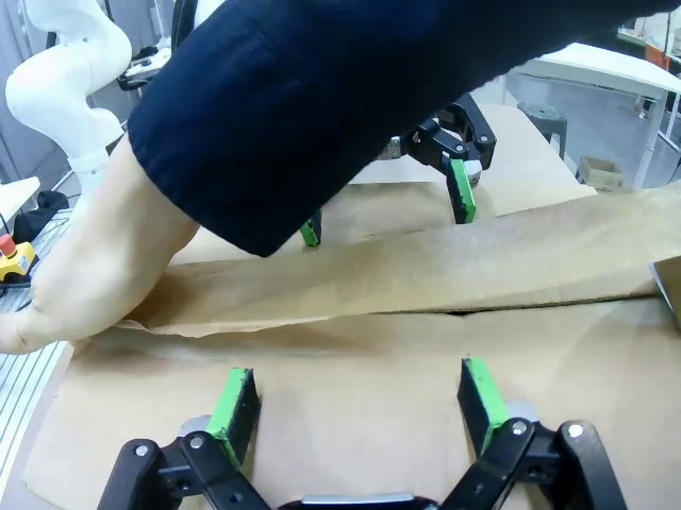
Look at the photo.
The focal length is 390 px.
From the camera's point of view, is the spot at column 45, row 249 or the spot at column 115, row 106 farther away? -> the spot at column 115, row 106
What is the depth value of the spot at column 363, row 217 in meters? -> That's 0.411 m.
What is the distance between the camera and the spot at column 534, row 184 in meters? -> Its depth is about 0.430 m.
